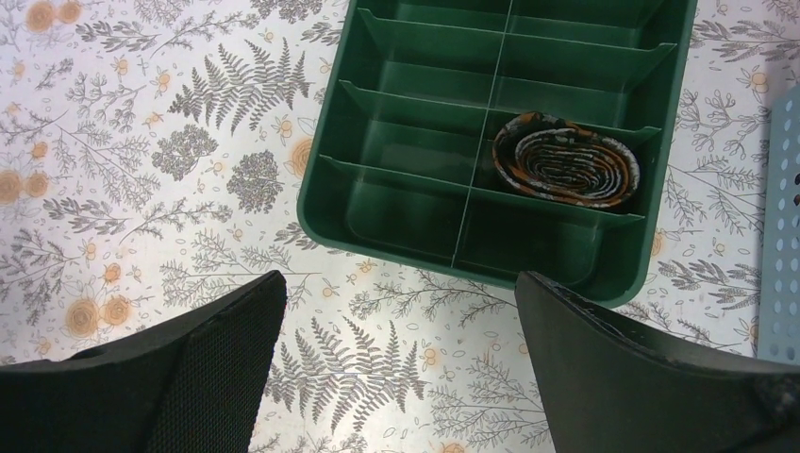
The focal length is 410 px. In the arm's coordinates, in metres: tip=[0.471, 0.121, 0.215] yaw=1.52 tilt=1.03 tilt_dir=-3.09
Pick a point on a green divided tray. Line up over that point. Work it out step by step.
Green divided tray: pixel (448, 65)
Spot straight below the gripper: (447, 287)
Error right in the image ≈ 0.006 m
Error up in the image ≈ 0.197 m
Image right, in the arm's axes = (cos(yaw), sin(yaw)) = (cos(1.52), sin(1.52)) = (0.051, 0.999)
Image up, in the arm's axes = (-sin(yaw), cos(yaw)) = (-0.999, 0.051)
Move = error right × image right + error up × image up = 0.006 × (0.051, 0.999) + 0.197 × (-0.999, 0.051) = (-0.196, 0.016) m
New position = tip + move = (0.471, 0.121) + (-0.196, 0.016) = (0.275, 0.137) m
Length of the move = √((-0.196)² + 0.016²) = 0.197 m
Lined up to begin with (within 0.02 m)? 0.197 ≥ 0.02, so no
